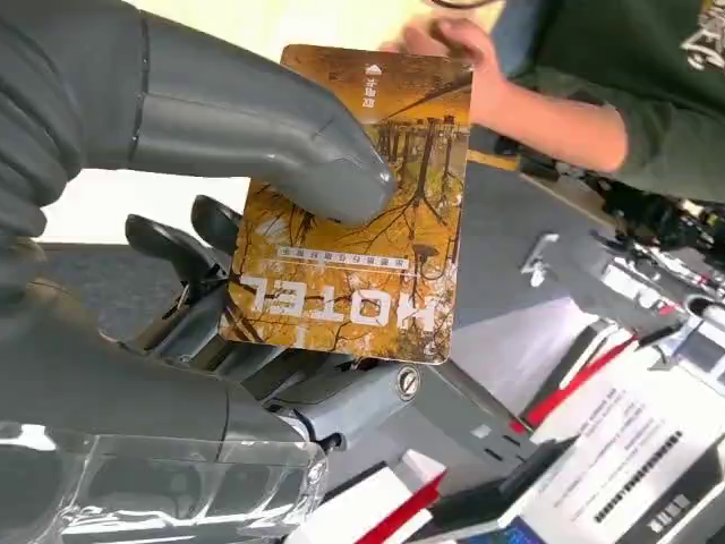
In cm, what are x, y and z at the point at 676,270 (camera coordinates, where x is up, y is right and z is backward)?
(0.7, 127.6, -192.5)

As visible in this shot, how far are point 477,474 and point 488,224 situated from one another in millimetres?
1849

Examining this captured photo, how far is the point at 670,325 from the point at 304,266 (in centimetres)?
354.1

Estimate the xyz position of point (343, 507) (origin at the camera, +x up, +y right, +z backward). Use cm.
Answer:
(-161.9, -12.7, -334.7)

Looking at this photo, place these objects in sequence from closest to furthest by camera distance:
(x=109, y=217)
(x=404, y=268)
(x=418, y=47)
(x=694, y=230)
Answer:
(x=404, y=268)
(x=109, y=217)
(x=418, y=47)
(x=694, y=230)

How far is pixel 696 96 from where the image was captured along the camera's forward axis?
24.23 inches

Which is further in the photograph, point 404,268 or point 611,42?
point 611,42

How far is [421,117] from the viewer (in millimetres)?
119

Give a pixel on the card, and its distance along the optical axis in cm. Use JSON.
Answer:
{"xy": [358, 240], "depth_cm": 11.4}

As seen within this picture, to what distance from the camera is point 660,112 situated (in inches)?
23.20

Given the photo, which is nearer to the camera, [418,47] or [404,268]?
[404,268]

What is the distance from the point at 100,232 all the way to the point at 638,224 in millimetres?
1924

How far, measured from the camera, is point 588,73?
719mm

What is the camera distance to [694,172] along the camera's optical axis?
1.986ft

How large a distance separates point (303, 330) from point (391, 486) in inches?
150.91

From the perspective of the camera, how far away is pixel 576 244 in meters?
3.52

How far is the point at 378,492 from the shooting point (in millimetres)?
3529

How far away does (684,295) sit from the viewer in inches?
73.10
